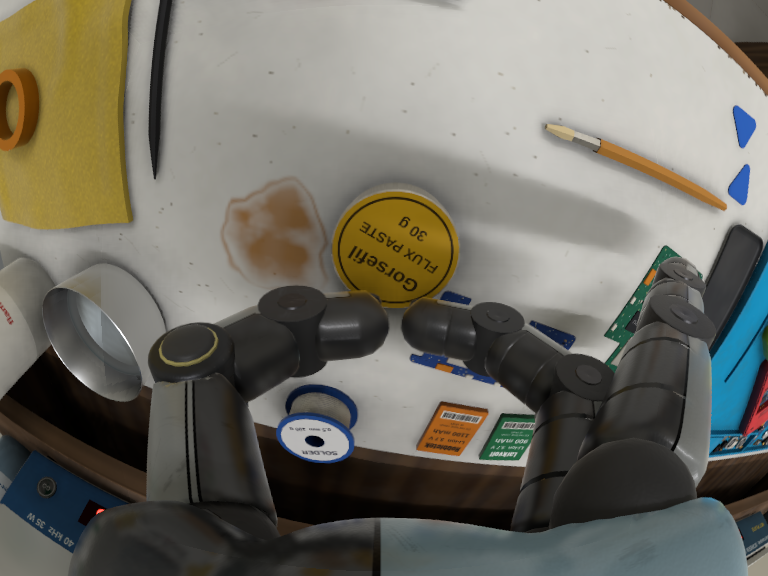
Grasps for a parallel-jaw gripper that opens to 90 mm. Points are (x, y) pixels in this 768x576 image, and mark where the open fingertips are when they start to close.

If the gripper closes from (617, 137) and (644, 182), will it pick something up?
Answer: No

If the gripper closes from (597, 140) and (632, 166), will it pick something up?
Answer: No

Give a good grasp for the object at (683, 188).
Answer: [[643, 196], [660, 142]]

